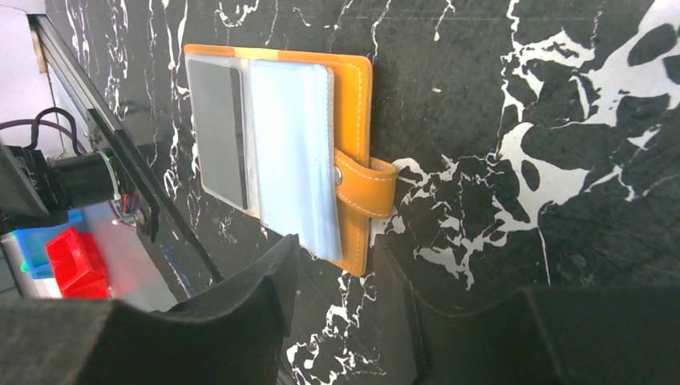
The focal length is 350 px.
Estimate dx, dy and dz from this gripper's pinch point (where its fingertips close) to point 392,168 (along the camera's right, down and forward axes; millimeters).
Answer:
(23, -30, -7)

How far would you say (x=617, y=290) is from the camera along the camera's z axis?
0.034m

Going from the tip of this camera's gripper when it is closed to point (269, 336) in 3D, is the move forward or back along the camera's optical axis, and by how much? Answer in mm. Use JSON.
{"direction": "back", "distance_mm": 63}

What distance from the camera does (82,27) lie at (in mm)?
387

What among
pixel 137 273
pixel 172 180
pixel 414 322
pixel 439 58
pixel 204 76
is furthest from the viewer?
pixel 137 273

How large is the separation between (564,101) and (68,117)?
0.710m

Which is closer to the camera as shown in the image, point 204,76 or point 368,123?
point 368,123

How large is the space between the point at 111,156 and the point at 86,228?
460mm

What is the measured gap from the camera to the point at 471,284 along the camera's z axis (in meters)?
0.137

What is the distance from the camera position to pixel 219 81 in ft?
0.644

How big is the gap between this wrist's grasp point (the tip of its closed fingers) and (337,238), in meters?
0.018

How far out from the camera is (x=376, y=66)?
138mm

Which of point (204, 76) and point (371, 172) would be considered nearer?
point (371, 172)

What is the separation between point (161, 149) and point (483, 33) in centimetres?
30.3

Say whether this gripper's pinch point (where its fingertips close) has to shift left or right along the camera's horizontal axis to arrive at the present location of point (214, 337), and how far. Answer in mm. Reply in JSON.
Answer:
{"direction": "left", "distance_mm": 16}

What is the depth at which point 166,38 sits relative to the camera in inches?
10.03

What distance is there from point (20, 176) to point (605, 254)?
46.4cm

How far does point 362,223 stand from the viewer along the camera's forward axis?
0.161 m

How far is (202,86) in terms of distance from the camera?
21.0cm

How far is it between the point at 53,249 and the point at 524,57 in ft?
3.042

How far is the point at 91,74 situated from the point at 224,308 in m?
0.476

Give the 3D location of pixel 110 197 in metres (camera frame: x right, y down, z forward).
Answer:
(-0.285, 0.002, 0.426)

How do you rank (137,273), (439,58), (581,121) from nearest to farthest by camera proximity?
(581,121) → (439,58) → (137,273)

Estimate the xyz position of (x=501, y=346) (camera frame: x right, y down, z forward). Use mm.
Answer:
(18, 17, 39)

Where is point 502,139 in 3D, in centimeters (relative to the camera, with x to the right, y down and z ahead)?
(5.3, -1.8, 11.3)

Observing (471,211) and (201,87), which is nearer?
(471,211)

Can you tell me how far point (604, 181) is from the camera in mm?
97
